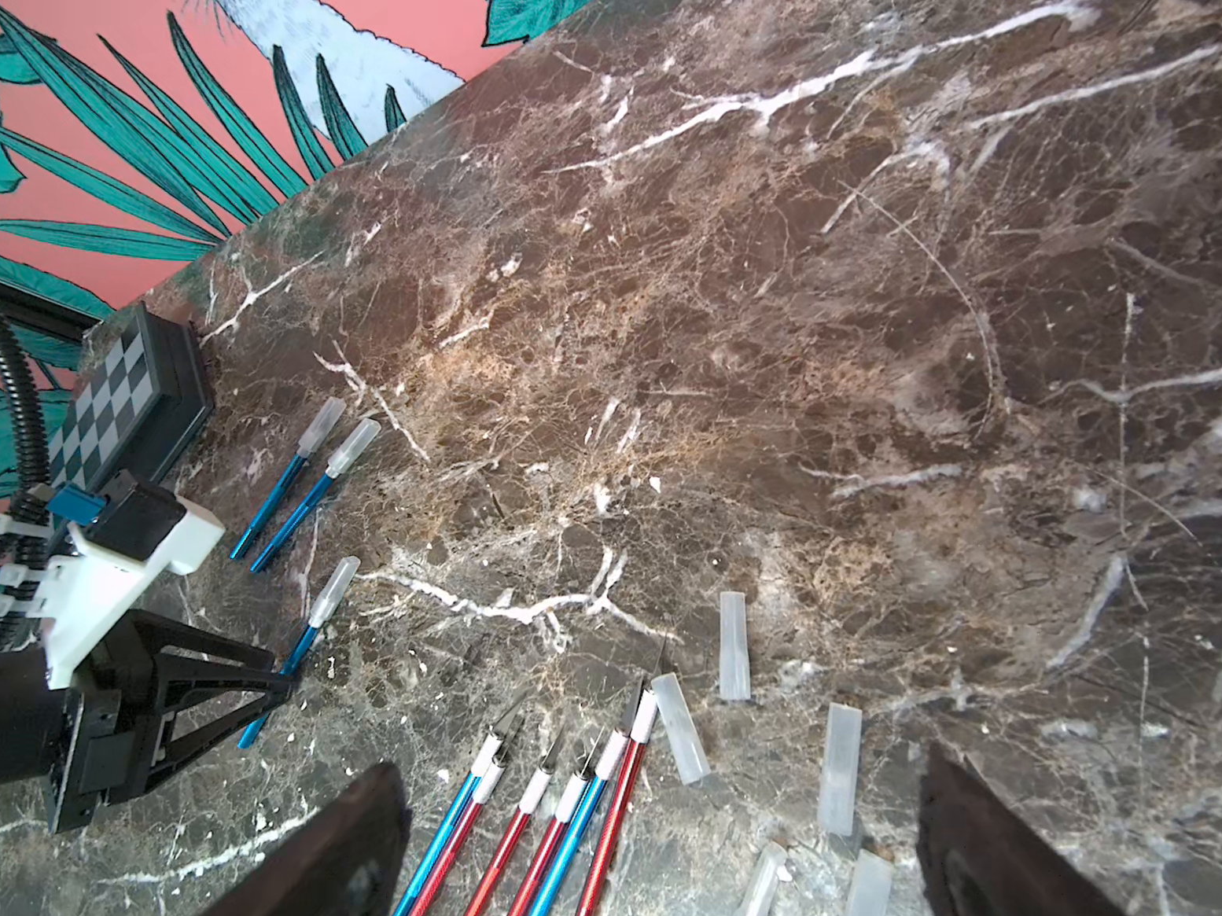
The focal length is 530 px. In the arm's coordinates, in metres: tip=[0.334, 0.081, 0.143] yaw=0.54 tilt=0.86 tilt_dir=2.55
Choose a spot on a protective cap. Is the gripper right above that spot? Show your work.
Protective cap: at (331, 594)
Spot straight below the gripper: (805, 718)
Gap right in the image ≈ -0.296 m
Gap up in the image ≈ 0.054 m
Image right, in the arm's axes = (cos(yaw), sin(yaw)) = (cos(0.54), sin(0.54)) = (0.858, 0.514)
Image up, in the arm's axes = (-sin(yaw), cos(yaw)) = (-0.514, 0.858)
Move = gap right * image right + gap up * image up = -0.296 * (0.858, 0.514) + 0.054 * (-0.514, 0.858) = (-0.282, -0.106) m
Target = tip + move = (0.334, 0.081) + (-0.282, -0.106) = (0.052, -0.025) m
Length of the move = sqrt((-0.282)^2 + (-0.106)^2) = 0.301 m
Lined up (within 0.02 m)? 0.301 >= 0.02, so no
